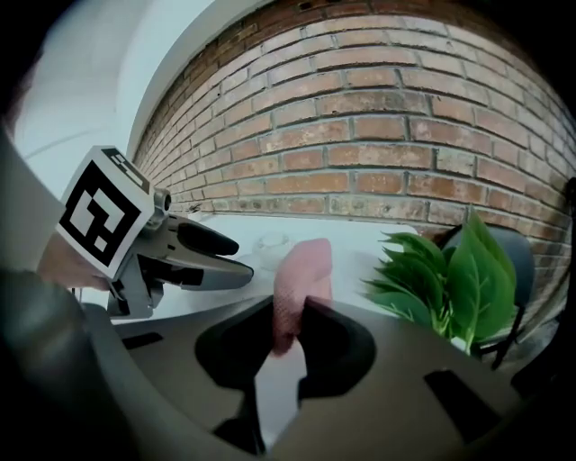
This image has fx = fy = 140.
front-most of pixel (365, 256), pixel (277, 299): pixel (277, 299)
front-most of pixel (260, 198), pixel (396, 174): pixel (396, 174)
front-most of pixel (283, 141), pixel (217, 134): pixel (283, 141)
pixel (228, 154) distance from viewpoint: 398 mm
